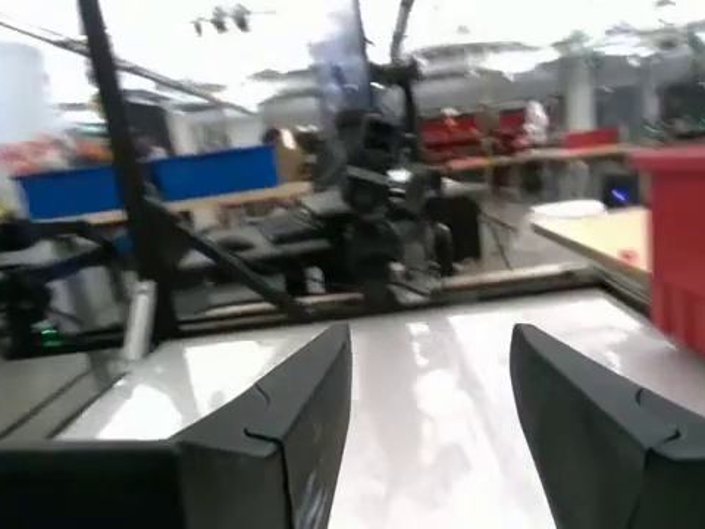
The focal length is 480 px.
the surface at (613, 119) or the surface at (297, 462) nearer to camera -> That's the surface at (297, 462).
Compared with the surface at (356, 469), is the surface at (564, 384) farther from the camera? True or false? -> false
closest to cam between the surface at (256, 328) and the surface at (360, 155)? -> The surface at (360, 155) is closer.
At what distance from the camera does the surface at (473, 425) appear? [m] -> The camera is 0.443 meters from the surface at (473, 425).
